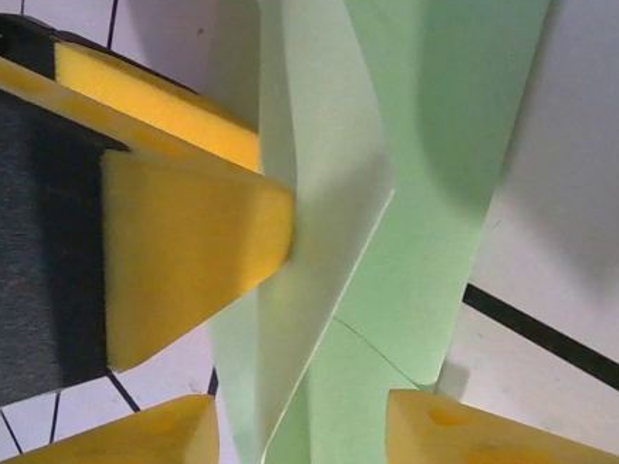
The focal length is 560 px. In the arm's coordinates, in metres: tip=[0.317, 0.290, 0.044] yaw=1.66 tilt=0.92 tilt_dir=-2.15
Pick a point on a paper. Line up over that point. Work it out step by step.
Paper: at (458, 83)
Going straight down, the gripper lands at: (408, 386)
Error right in the image ≈ 0.015 m
Error up in the image ≈ 0.059 m
Image right, in the arm's axes = (cos(yaw), sin(yaw)) = (cos(1.66), sin(1.66)) = (-0.089, 0.996)
Image up, in the arm's axes = (-sin(yaw), cos(yaw)) = (-0.996, -0.089)
Move = error right × image right + error up × image up = 0.015 × (-0.089, 0.996) + 0.059 × (-0.996, -0.089) = (-0.060, 0.010) m
Target = tip + move = (0.317, 0.290) + (-0.060, 0.010) = (0.257, 0.300) m
Distance to move = √((-0.060)² + 0.010²) = 0.061 m
Lined up already (within 0.02 m)? 0.061 ≥ 0.02, so no
